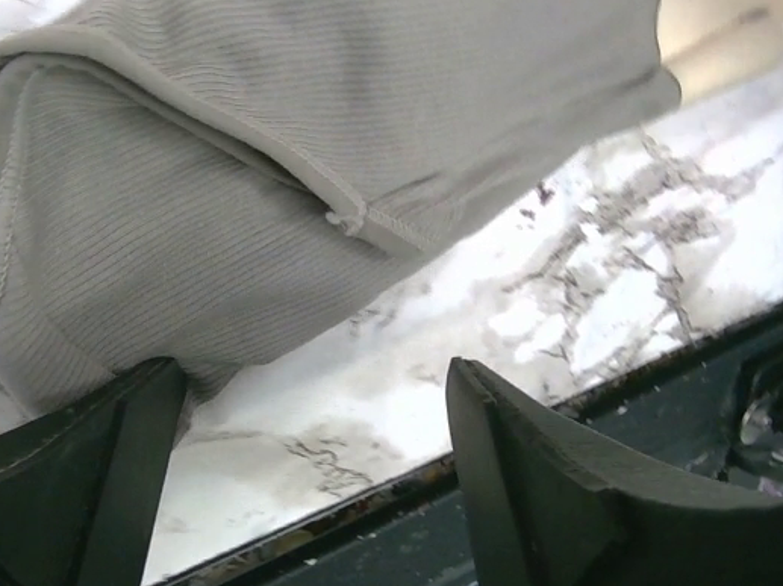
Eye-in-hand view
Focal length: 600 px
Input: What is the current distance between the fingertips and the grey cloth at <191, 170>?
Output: 5.7cm
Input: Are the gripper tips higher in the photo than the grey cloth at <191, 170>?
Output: no
